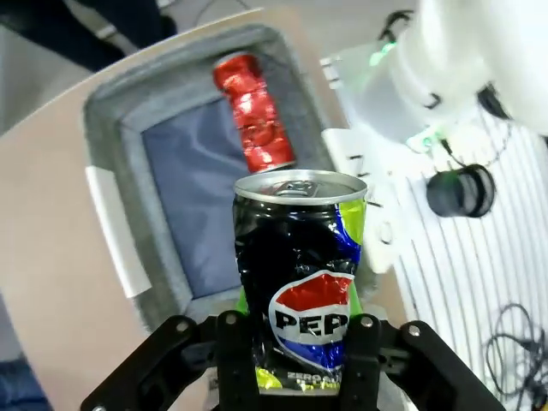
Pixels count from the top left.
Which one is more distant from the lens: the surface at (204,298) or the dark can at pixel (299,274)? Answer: The surface at (204,298)
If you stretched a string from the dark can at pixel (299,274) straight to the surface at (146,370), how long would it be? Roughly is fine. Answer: 0.06m
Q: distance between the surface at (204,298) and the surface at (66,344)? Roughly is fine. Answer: 0.20m
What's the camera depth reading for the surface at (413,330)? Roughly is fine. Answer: 0.10m
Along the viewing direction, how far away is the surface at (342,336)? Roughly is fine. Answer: 0.11m
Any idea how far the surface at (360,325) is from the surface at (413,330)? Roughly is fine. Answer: 0.02m
